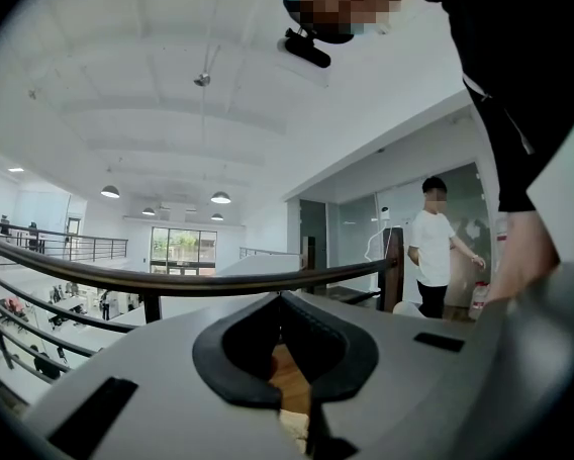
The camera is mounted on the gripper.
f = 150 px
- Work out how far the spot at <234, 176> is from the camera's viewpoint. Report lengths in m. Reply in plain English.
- About 4.78 m.
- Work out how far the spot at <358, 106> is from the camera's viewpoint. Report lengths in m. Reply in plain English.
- About 1.33 m.
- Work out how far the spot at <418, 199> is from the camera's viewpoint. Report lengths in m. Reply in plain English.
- About 2.37 m.
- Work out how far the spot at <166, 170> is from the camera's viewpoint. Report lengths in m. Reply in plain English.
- About 3.89 m.
